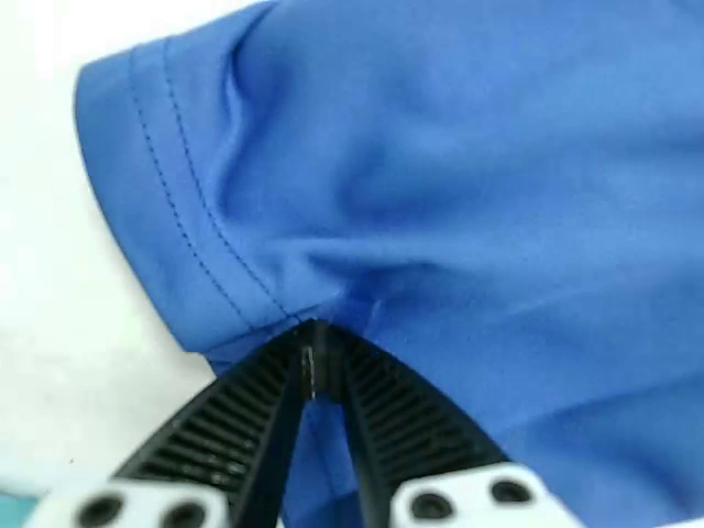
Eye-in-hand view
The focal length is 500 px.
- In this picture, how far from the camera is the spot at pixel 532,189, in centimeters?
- 11.8 cm.
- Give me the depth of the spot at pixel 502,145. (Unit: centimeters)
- 11.6 cm.
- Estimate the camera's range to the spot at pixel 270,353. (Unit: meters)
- 0.112 m.
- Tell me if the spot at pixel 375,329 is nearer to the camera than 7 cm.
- No.
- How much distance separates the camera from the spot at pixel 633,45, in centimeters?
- 11.3 cm.
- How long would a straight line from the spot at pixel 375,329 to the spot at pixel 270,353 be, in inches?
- 1.1 in.
